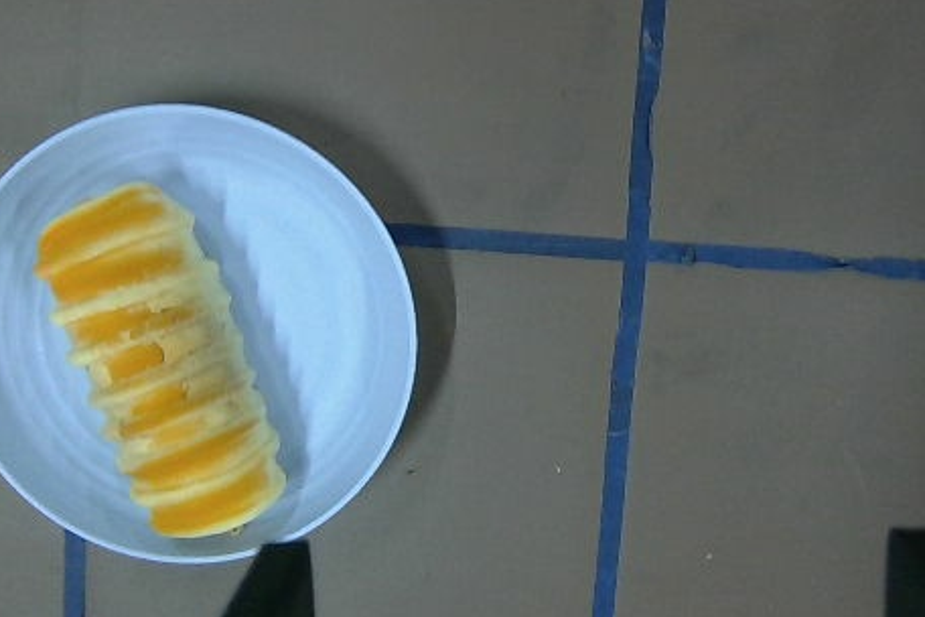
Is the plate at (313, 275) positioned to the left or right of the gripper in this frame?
left

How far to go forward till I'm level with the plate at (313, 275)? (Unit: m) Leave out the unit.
0.259

